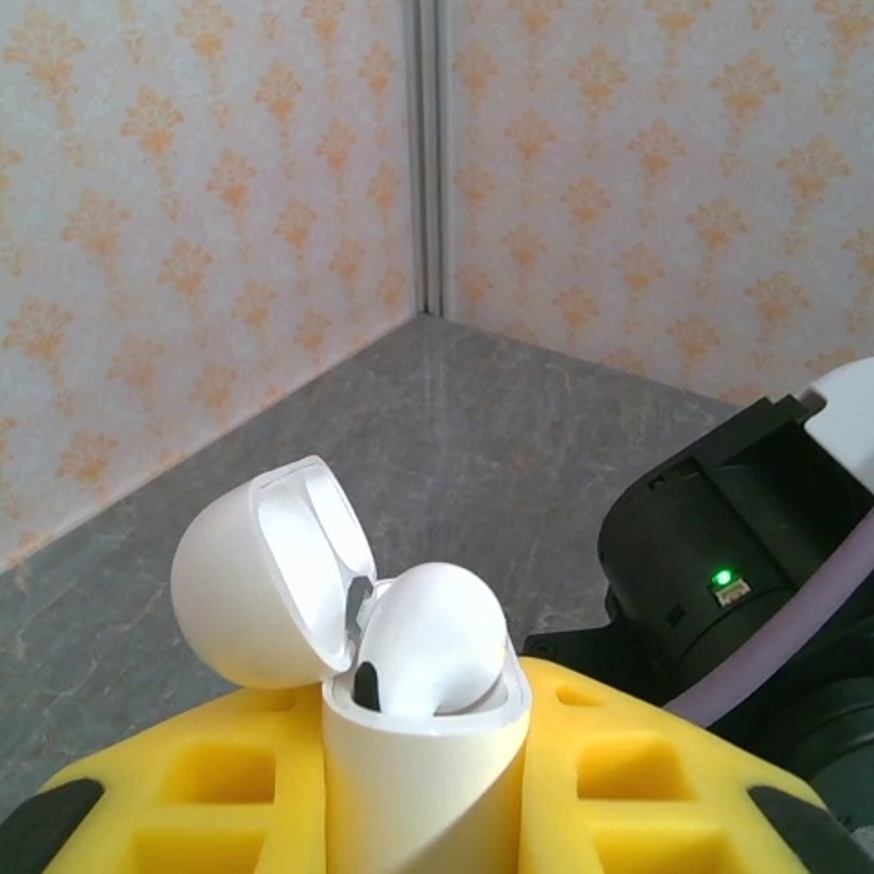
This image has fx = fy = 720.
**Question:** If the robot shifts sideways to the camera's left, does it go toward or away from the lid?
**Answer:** toward

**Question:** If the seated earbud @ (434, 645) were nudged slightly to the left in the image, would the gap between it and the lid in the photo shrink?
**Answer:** yes

